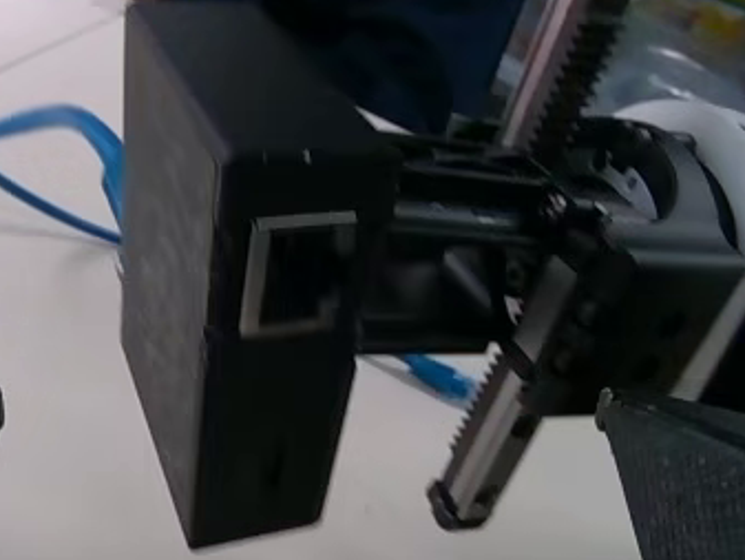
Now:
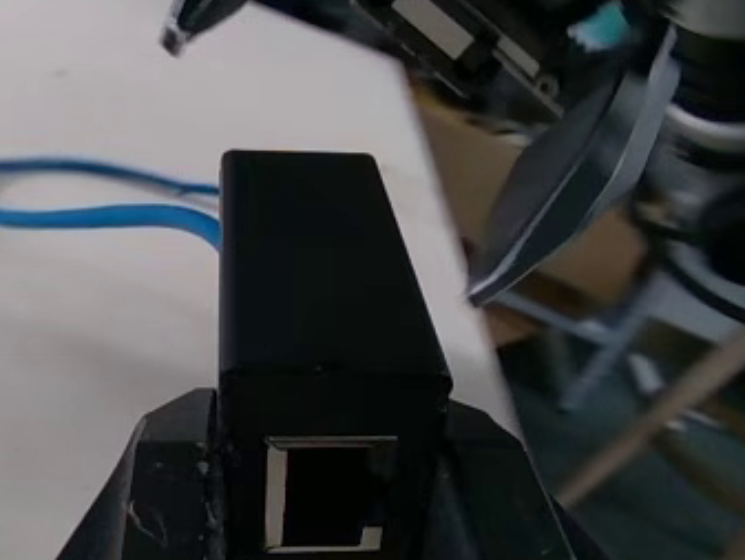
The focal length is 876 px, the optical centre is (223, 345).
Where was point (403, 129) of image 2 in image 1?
hidden
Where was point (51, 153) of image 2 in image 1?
hidden
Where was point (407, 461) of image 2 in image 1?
on the gripper
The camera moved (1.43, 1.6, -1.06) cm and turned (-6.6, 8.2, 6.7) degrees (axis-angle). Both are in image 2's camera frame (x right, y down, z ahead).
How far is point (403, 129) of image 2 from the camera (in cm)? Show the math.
Match in image 1: hidden, so can't triangulate
Estimated depth: about 59.7 cm
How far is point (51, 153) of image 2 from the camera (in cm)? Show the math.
Match in image 1: hidden, so can't triangulate
Estimated depth: about 38.3 cm
